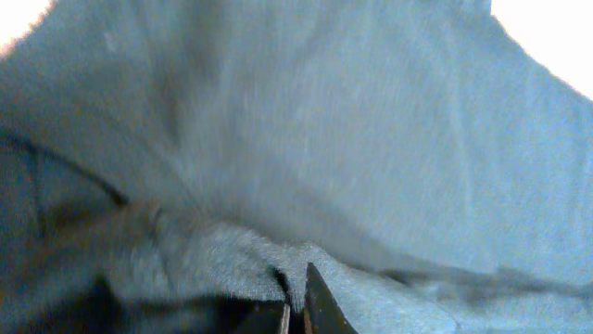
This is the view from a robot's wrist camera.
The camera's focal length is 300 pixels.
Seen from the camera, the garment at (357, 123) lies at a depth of 17.5 centimetres.
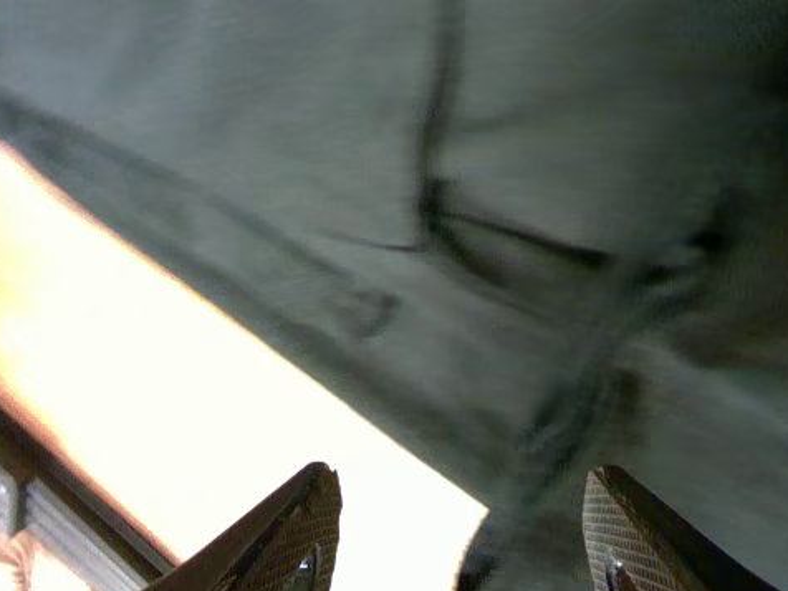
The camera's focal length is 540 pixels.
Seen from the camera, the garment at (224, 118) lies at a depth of 18.1 centimetres.
